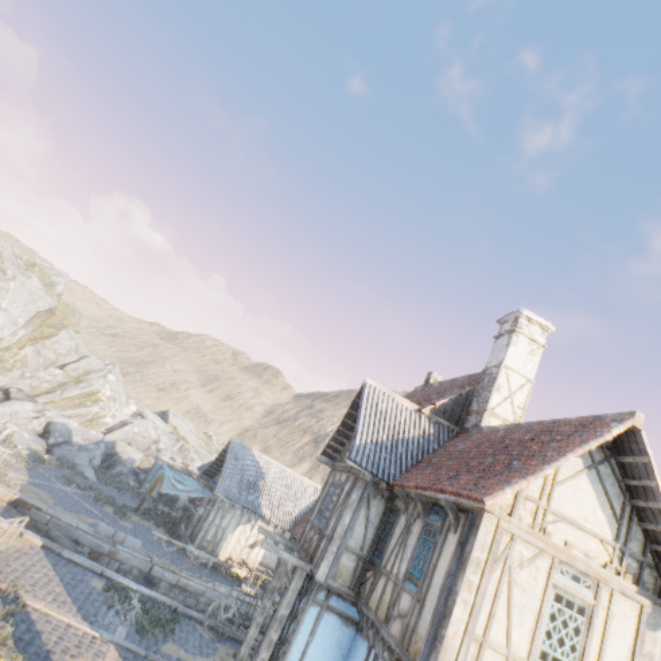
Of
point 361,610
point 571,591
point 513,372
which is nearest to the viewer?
point 571,591

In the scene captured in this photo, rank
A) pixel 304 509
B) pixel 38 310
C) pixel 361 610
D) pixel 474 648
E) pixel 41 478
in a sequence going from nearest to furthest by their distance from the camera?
pixel 474 648
pixel 361 610
pixel 41 478
pixel 304 509
pixel 38 310

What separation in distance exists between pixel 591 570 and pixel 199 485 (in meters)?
23.1

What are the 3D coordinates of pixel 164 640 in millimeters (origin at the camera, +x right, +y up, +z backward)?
(-5163, -9645, -13775)

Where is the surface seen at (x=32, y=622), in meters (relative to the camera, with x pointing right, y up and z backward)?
(-7.49, -7.35, -11.07)

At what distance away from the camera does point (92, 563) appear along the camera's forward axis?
16.2 metres

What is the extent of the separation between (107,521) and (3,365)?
63.0 ft

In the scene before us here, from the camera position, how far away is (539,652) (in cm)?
796

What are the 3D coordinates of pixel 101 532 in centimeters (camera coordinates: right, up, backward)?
(-1003, -884, -1915)

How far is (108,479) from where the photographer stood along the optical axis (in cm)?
3087

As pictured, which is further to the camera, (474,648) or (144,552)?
(144,552)

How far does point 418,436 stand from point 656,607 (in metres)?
7.04

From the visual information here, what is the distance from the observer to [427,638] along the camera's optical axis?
7.90 metres

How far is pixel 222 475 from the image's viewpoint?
25825 millimetres

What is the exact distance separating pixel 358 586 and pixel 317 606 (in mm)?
1343

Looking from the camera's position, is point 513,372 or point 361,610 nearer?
point 361,610

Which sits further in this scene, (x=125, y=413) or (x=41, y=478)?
(x=125, y=413)

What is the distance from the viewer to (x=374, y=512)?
12422mm

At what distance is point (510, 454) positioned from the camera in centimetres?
987

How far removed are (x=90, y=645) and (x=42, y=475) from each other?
15.6m

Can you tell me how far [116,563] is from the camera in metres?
19.0

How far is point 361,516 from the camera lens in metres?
12.3

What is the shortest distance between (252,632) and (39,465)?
18.8 metres
